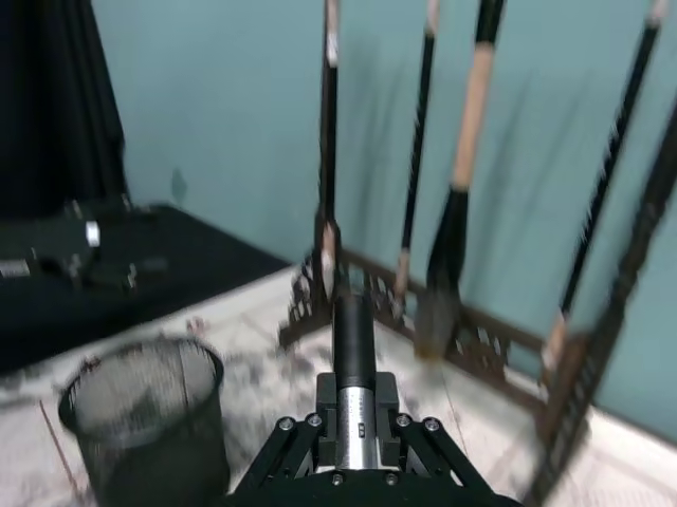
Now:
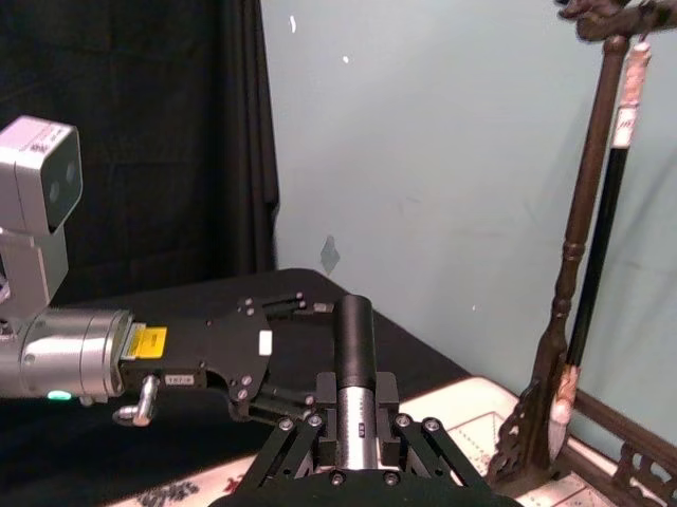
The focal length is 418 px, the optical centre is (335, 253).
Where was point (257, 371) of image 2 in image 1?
[85, 252]
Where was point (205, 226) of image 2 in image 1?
[43, 166]
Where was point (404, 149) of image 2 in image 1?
[228, 78]
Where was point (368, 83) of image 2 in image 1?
[191, 14]
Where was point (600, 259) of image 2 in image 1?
[332, 145]
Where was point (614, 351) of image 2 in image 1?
[381, 226]
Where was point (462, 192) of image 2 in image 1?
[276, 114]
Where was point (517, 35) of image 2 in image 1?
out of view
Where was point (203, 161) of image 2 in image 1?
[28, 94]
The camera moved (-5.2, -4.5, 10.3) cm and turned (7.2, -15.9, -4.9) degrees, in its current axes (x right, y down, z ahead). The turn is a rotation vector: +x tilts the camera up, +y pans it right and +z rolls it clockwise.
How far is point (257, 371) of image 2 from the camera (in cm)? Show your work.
In image 1: (85, 252)
Lens distortion: small
With the camera's turn undone = (85, 252) rotated by (-7.2, 15.9, 4.9) degrees = (221, 288)
Disparity in y = 288 - 371 = -83 px
Pixels from centre = 288 - 253 = 35 px
Depth = (focal length * move down - pixels from centre * move ahead) / disparity = (418 * (-4.5) - 35 * 10.3) / (-83) = (-1881 - 360.5) / (-83) = -2241.5 / (-83) = 27.0 cm
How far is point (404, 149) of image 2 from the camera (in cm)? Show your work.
In image 1: (228, 78)
Lens distortion: small
With the camera's turn undone = (228, 78) rotated by (-7.2, 15.9, 4.9) degrees = (360, 138)
Disparity in x = 360 - 404 = -44 px
Pixels from centre = 360 - 335 = 25 px
Depth = (focal length * move right - pixels from centre * move ahead) / disparity = (418 * (-5.2) - 25 * 10.3) / (-44) = (-2173.6 - 257.5) / (-44) = -2431.1 / (-44) = 55.3 cm
